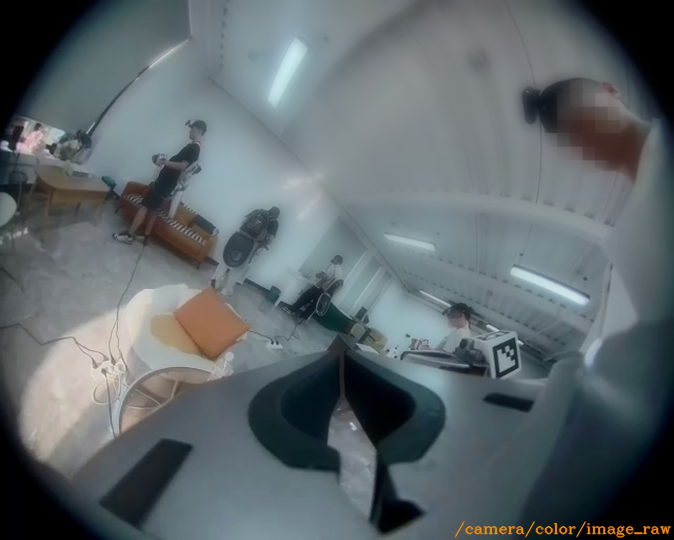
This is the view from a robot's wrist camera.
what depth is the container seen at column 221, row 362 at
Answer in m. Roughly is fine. 0.5 metres
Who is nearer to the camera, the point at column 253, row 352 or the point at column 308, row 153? the point at column 253, row 352
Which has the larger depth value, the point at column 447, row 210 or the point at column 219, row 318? the point at column 447, row 210
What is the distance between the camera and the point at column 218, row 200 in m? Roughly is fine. 2.4 metres
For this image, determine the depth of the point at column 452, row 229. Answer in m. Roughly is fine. 2.3 metres
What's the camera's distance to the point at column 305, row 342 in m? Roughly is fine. 2.5 metres
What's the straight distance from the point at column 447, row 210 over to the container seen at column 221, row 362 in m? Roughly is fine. 2.9 metres
